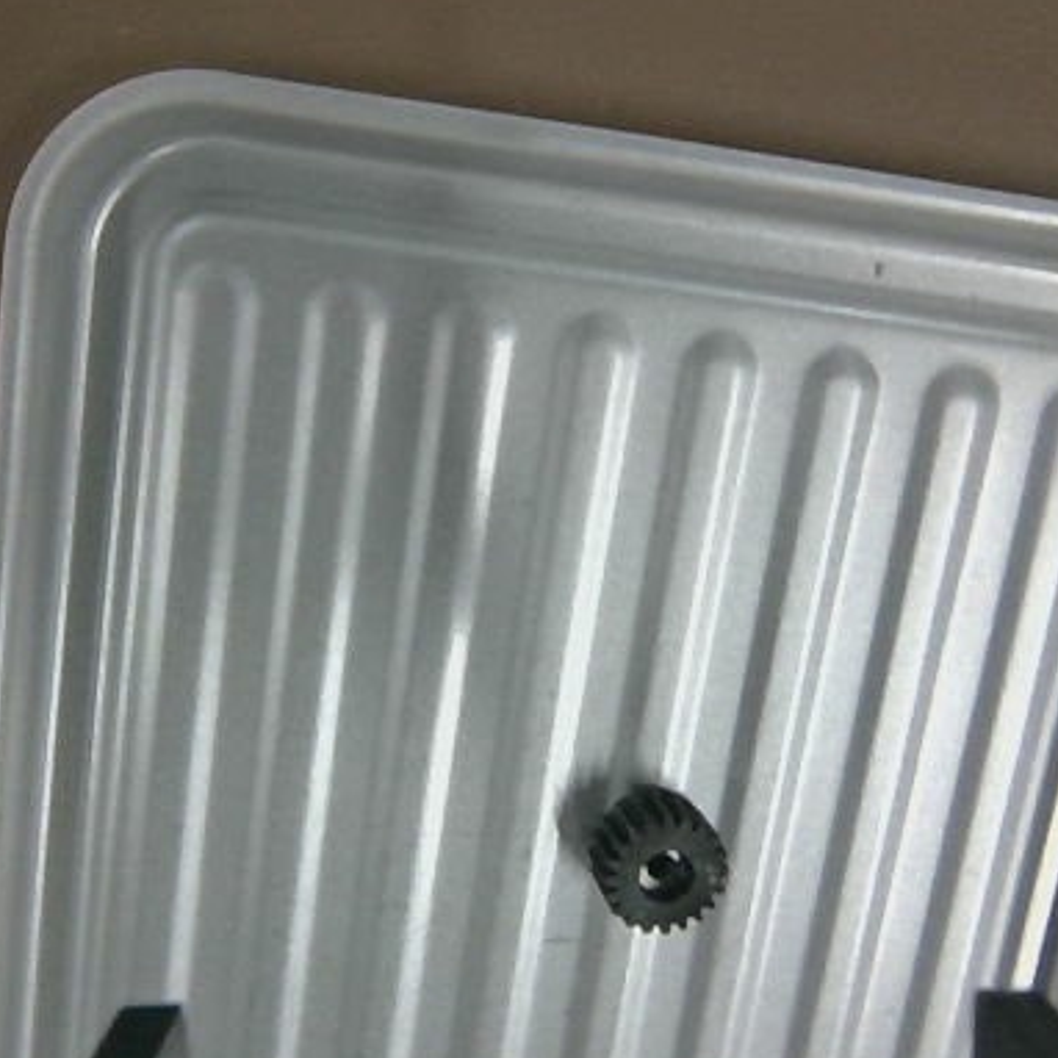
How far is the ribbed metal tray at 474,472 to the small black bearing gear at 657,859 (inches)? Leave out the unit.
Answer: 2.8
